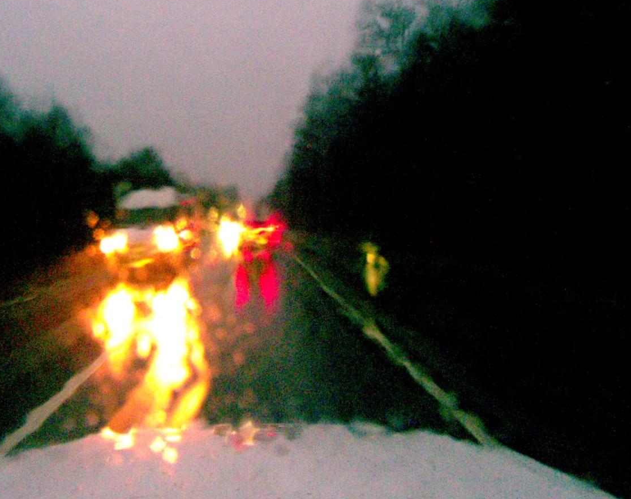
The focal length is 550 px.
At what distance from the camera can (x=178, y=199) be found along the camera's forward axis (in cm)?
1821

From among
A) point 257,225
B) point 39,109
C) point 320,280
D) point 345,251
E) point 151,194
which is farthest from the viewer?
point 39,109

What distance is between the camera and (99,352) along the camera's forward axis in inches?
238

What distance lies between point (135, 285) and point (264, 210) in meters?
6.47

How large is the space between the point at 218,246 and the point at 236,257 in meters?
0.83

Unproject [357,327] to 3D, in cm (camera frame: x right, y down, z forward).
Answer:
(57, 112, 824)

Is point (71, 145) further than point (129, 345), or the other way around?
point (71, 145)

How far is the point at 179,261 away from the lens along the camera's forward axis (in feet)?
55.9

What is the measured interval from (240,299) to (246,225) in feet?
9.30

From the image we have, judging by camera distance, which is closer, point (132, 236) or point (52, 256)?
point (132, 236)

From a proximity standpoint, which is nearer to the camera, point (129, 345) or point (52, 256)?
point (129, 345)

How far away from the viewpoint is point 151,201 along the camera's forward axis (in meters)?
18.1

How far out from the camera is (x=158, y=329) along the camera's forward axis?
59.5ft

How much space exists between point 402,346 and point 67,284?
10433mm

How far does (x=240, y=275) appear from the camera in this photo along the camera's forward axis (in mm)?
21269

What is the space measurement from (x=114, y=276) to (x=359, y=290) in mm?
8382

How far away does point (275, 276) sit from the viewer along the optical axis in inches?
845

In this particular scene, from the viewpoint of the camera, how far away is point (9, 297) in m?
11.8

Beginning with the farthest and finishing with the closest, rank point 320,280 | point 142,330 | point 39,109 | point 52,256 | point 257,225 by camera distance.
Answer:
point 52,256 > point 39,109 > point 257,225 > point 320,280 > point 142,330

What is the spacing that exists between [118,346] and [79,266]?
1344cm

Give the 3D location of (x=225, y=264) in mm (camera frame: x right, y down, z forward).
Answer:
(-3561, 595, 21126)

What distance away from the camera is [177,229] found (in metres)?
17.1

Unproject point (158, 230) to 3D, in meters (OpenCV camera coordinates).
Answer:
(-5.00, -0.60, 16.89)
